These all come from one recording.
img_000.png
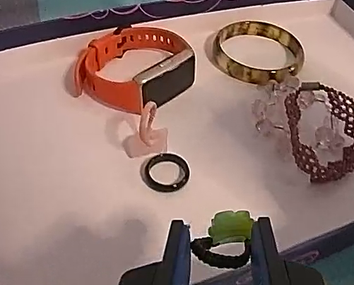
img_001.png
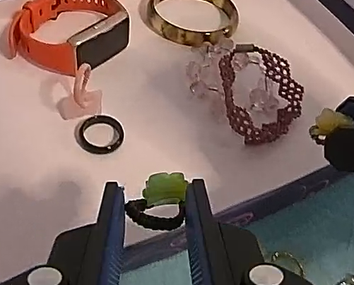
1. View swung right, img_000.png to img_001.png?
Yes.
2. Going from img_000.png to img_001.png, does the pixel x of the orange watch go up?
No.
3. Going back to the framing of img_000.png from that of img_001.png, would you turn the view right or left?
Left.
